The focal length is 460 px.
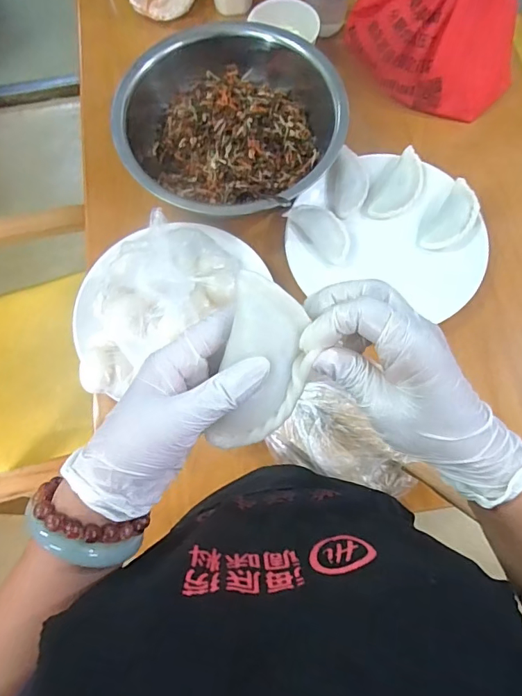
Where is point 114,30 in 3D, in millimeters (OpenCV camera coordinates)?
(-268, -581, 847)

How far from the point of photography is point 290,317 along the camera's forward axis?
27.5cm

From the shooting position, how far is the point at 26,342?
40.32 inches

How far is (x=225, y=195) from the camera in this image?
2.340 ft

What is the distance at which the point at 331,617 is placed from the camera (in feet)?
0.748

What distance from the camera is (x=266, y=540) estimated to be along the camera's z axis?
1.028 feet

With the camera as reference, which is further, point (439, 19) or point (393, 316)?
point (439, 19)

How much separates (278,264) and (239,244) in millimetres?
66

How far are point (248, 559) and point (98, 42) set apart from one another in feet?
3.016

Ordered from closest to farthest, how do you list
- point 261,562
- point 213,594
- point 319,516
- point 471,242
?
point 213,594 → point 261,562 → point 319,516 → point 471,242

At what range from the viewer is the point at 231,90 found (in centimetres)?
68.5

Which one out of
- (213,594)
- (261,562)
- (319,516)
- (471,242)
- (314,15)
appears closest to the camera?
(213,594)

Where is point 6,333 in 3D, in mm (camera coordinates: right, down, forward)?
(-551, -31, 1000)

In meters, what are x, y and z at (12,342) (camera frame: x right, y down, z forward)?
(-0.542, -0.013, 1.009)

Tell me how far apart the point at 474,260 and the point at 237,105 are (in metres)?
0.411

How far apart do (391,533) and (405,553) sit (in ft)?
0.088

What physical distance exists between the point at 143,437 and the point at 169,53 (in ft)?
2.118

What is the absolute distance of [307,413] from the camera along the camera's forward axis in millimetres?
588

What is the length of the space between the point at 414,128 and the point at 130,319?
0.576 m

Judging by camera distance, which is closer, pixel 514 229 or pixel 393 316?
pixel 393 316

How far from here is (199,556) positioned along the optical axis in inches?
11.04

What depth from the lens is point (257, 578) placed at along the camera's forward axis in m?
0.270

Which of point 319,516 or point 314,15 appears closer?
point 319,516
